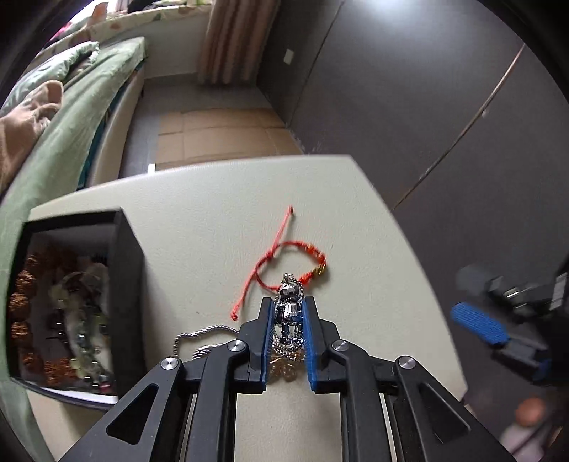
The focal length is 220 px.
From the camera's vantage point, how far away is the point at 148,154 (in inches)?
29.61

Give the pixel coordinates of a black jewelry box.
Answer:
(71,302)

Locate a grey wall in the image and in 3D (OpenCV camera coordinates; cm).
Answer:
[427,88], at (38.5, -43.4, 38.5)

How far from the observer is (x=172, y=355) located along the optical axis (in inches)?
4.98

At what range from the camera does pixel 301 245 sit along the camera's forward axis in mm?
195

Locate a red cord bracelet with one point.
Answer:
(285, 262)

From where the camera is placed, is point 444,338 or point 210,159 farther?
point 210,159

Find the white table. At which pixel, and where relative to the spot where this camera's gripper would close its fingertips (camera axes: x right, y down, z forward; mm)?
(221, 213), offset (-59, -66, 60)

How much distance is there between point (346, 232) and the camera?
0.218m

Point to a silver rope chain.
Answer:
(206, 330)

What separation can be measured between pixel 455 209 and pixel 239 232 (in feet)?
1.775

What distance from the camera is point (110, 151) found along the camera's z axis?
45.1cm

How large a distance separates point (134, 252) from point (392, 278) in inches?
9.13

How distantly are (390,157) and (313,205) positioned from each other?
20.51 inches

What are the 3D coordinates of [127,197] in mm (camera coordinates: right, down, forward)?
(-155, -48, 168)

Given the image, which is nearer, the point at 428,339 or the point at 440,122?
the point at 428,339

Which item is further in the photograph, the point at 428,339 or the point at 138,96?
the point at 138,96

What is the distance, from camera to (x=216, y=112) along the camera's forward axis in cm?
101.4

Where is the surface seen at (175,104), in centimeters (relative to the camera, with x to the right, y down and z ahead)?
(-65.5, -84.7, 97.1)

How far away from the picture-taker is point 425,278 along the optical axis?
0.218 metres

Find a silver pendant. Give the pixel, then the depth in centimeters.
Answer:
[290, 302], 12.4 centimeters

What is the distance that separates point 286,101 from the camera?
102.5cm

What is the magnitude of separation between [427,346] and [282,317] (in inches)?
6.89
